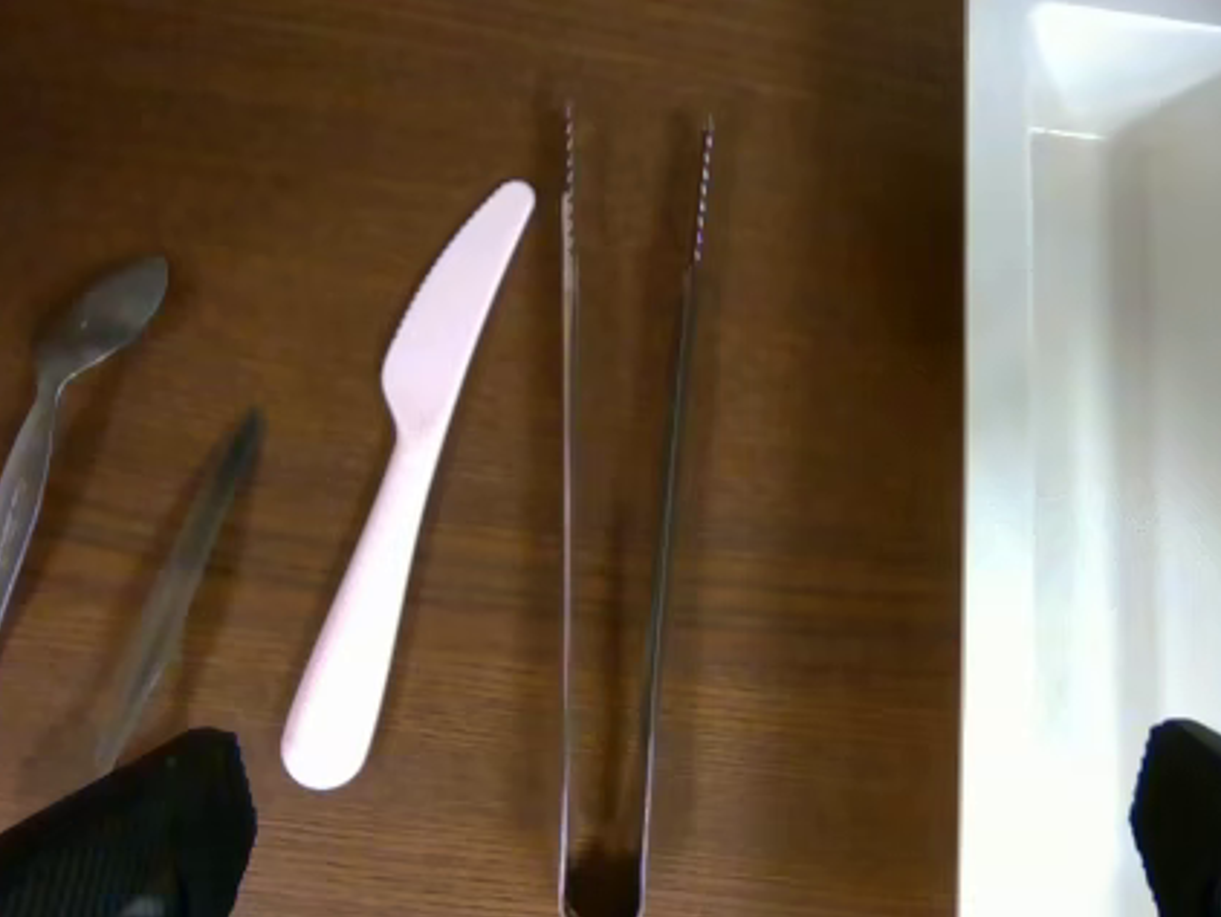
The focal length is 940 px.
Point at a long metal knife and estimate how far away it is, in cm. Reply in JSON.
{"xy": [154, 646], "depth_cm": 24.3}
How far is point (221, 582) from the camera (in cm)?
24.7
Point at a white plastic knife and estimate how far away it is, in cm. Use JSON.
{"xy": [438, 339], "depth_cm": 26.2}
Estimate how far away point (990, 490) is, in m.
0.222
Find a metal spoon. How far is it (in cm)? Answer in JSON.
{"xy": [102, 322], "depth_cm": 25.5}
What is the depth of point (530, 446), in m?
0.263
